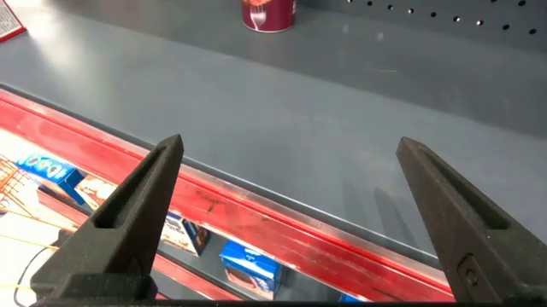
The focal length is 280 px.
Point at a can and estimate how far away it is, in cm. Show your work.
Position in the image: (268, 14)
Opposite edges: (242, 16), (294, 16)
Size in pixels = 294 − 242 = 52 px
True size ≈ 6.0 cm
Depth = focal length × true size ÷ size in pixels = 280 × 6.0 ÷ 52 = 32.3 cm
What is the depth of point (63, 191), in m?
0.51
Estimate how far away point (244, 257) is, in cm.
45.1
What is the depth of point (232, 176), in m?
0.19
